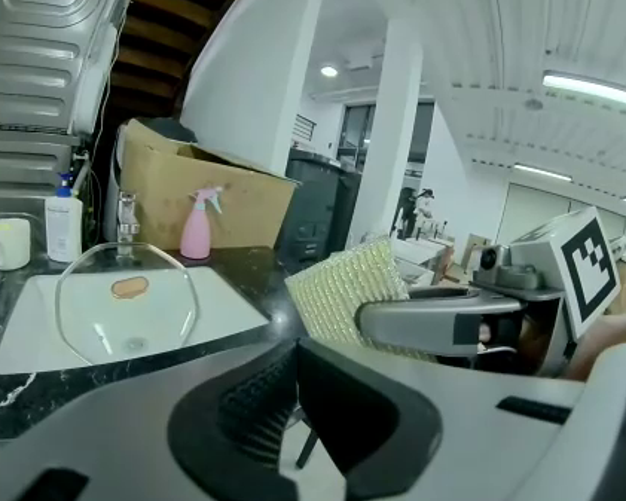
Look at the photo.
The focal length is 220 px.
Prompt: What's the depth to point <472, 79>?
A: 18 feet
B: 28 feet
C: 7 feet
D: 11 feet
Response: C

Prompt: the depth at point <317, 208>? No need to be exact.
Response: 5 feet.

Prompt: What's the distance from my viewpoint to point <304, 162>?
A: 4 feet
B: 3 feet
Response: A

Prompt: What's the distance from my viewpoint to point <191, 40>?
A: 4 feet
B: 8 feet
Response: A

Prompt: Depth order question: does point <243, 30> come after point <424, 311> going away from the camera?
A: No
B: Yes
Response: B

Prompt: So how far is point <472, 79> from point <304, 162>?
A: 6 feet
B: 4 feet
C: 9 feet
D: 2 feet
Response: C

